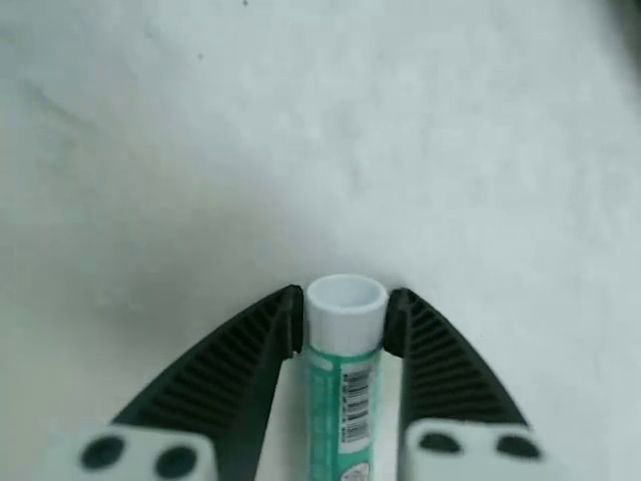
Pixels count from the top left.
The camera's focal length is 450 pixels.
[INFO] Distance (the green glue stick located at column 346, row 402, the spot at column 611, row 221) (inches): 3
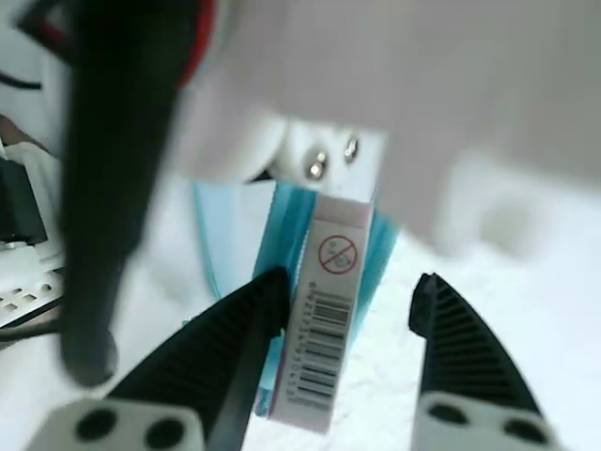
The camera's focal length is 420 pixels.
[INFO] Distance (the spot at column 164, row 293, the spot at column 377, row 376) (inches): 7
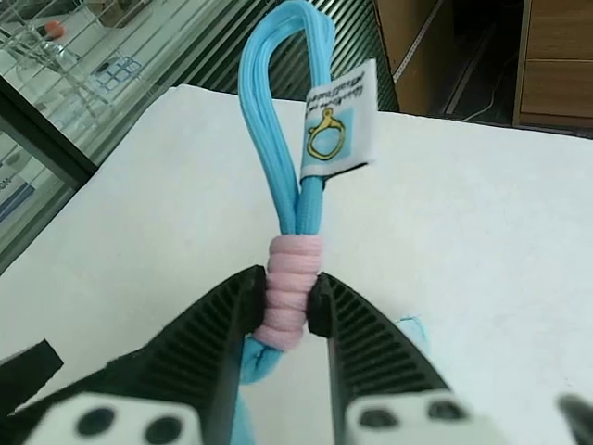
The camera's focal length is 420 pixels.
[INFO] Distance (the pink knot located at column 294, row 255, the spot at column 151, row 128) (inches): 20
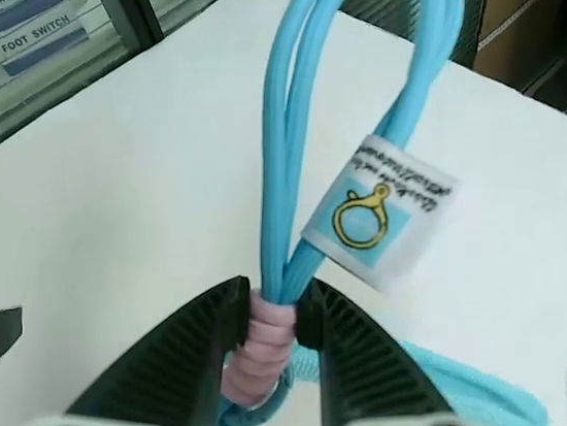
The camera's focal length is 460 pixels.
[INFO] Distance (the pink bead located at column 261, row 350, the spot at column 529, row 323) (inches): 11
